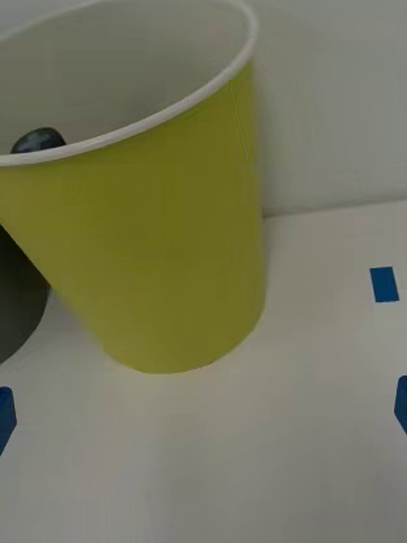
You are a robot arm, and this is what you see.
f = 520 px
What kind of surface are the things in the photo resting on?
They are resting on a plain, smooth white surface.
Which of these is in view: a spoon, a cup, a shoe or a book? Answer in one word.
Cup
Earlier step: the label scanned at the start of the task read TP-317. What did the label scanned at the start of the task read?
TP-317
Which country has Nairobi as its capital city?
Kenya
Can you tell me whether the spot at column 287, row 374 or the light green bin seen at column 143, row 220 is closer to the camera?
the light green bin seen at column 143, row 220
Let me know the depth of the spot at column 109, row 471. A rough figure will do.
15 inches
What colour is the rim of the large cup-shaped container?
The rim is white.
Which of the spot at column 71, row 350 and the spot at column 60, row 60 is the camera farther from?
the spot at column 71, row 350
